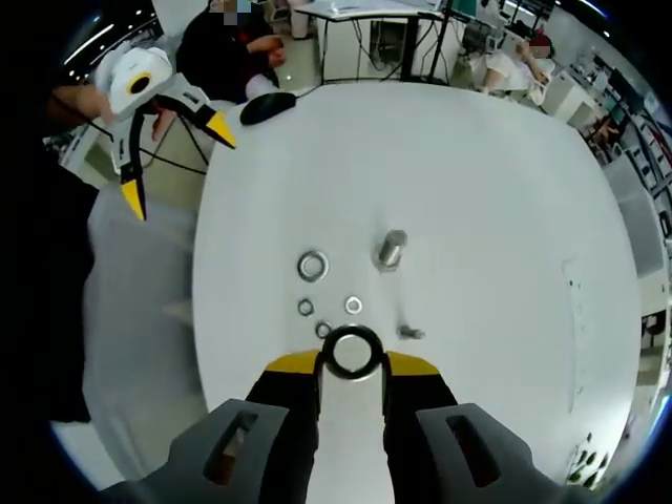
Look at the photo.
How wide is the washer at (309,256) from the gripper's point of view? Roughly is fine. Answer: Roughly 4 cm.
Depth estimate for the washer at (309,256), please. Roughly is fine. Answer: Roughly 25 cm.
